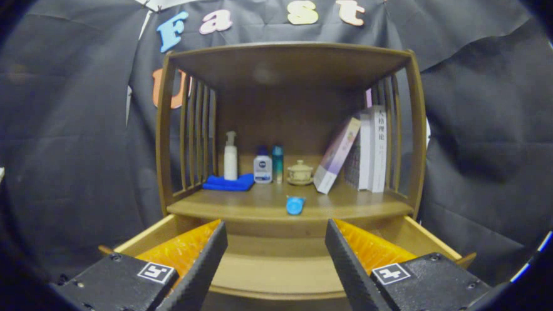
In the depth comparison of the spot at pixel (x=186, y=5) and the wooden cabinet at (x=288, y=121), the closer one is the wooden cabinet at (x=288, y=121).
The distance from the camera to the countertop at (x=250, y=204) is 45.3 cm.
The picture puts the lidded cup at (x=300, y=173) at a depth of 61.7 cm.
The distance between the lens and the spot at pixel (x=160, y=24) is 95.7 cm.
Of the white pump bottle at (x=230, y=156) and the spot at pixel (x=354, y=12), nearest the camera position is the white pump bottle at (x=230, y=156).
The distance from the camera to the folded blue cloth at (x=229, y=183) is 57.0 cm.
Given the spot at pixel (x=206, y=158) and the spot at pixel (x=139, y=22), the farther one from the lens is the spot at pixel (x=139, y=22).
